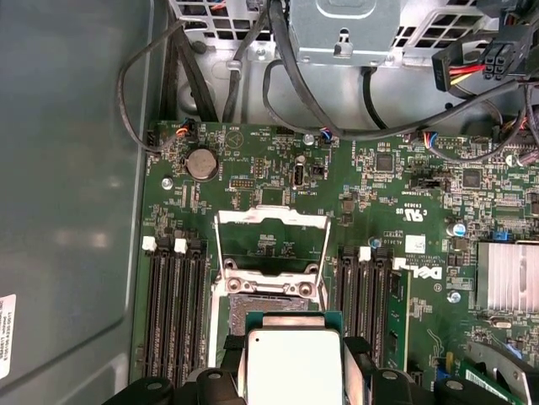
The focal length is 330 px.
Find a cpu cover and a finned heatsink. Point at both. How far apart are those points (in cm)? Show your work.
Cpu cover: at (269, 218), depth: about 22.8 cm
Finned heatsink: at (507, 277), depth: about 20.7 cm
Gap across the image: about 15.4 cm
Depth gap = 22.8 - 20.7 = 2.1 cm
Distance = sqrt(gap across the image^2 + depth gap^2) = sqrt(15.4^2 + 2.1^2) = 15.5 cm
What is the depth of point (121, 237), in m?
0.208
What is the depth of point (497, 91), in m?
0.203
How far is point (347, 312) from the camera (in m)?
0.216
